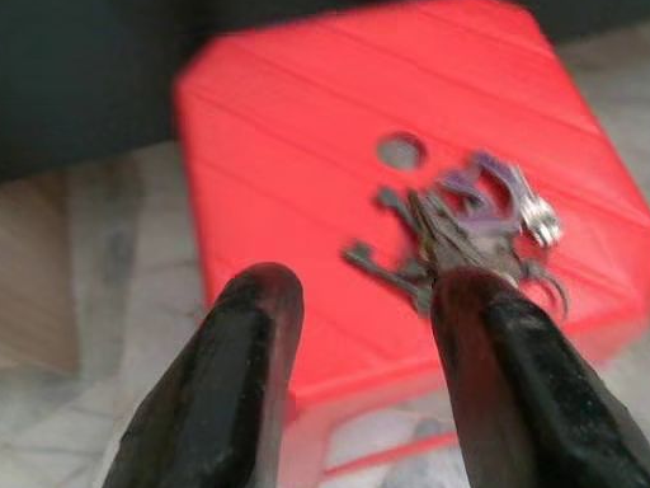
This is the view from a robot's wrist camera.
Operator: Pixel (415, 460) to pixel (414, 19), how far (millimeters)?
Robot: Somewhere around 520 mm.
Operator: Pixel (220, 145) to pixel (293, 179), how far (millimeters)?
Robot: Somewhere around 53 mm.
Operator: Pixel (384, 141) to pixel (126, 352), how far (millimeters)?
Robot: Somewhere around 567 mm.
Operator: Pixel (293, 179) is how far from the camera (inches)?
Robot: It's roughly 12.0 in from the lens.
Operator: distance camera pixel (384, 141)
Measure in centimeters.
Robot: 31.5 cm from the camera.
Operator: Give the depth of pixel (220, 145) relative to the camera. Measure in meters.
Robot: I'd estimate 0.319 m.
